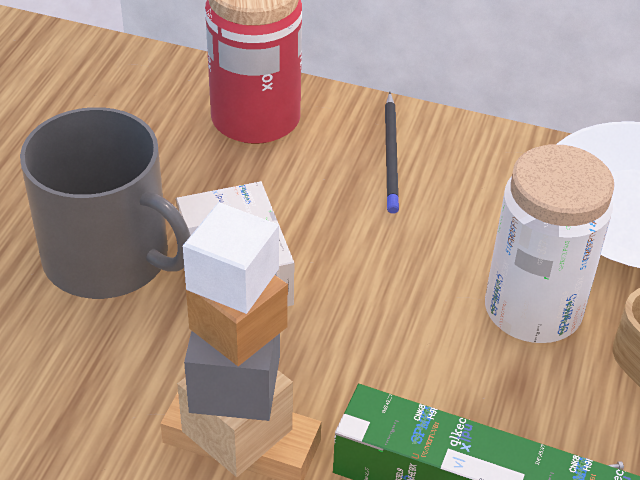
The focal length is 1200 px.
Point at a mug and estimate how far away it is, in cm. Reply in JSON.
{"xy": [104, 225], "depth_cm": 78.5}
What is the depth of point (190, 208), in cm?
83.6
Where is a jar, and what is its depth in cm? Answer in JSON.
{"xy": [549, 242], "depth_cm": 74.1}
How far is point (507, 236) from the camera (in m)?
0.764
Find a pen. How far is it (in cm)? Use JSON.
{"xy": [391, 156], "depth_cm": 93.3}
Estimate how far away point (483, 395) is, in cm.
78.4
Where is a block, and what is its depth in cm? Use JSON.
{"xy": [231, 257], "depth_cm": 60.4}
